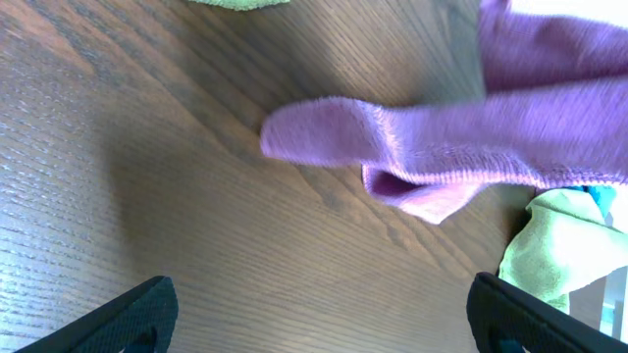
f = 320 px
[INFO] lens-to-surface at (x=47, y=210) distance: 15 centimeters
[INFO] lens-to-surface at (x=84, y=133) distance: 15 centimeters
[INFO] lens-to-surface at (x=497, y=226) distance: 43 centimeters
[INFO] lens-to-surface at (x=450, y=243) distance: 36 centimeters
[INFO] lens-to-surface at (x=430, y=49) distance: 33 centimeters
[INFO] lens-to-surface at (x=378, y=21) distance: 28 centimeters
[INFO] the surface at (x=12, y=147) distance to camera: 14 centimeters
